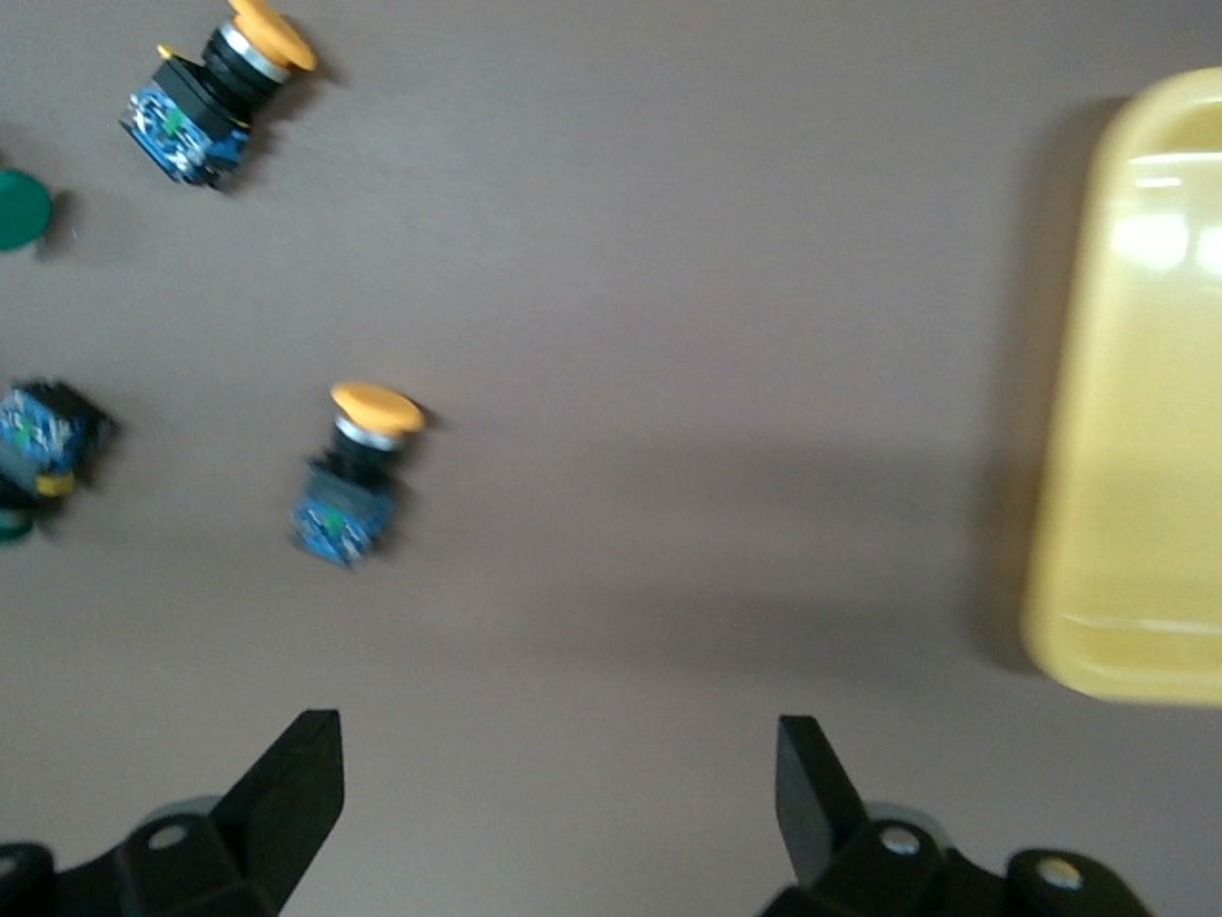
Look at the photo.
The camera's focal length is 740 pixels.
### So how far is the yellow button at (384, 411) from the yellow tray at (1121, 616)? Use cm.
36.1 cm.

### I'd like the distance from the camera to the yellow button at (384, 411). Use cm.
32.9 cm.

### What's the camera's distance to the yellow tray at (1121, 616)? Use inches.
13.9 in.

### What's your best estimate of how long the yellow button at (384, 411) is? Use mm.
44 mm.

